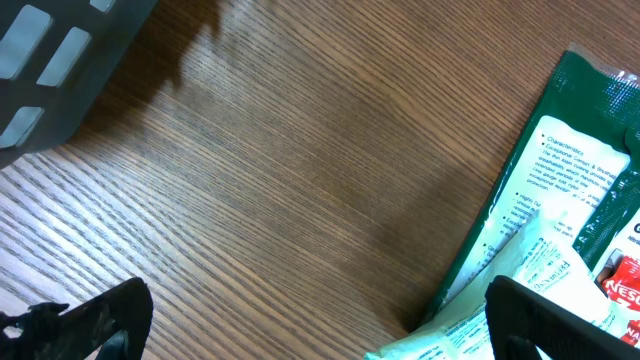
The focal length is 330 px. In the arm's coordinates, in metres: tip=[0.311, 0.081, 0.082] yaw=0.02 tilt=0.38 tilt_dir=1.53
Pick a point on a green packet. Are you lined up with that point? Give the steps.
Green packet: pixel (570, 159)
Spot straight below the gripper: (315, 227)
Error right in the picture ~ 0.139 m
Error up in the picture ~ 0.040 m
Picture right, in the arm's axes = (cos(yaw), sin(yaw)) = (cos(0.02), sin(0.02)) = (1.000, 0.020)
Picture up, in the arm's axes = (-sin(yaw), cos(yaw)) = (-0.020, 1.000)
Move = error right * picture right + error up * picture up = 0.139 * (1.000, 0.020) + 0.040 * (-0.020, 1.000) = (0.138, 0.043) m
New position = tip + move = (0.311, 0.081) + (0.138, 0.043) = (0.449, 0.124) m
Distance to move = sqrt(0.138**2 + 0.043**2) = 0.145 m
Lined up (within 0.02 m)? 0.145 >= 0.02, so no
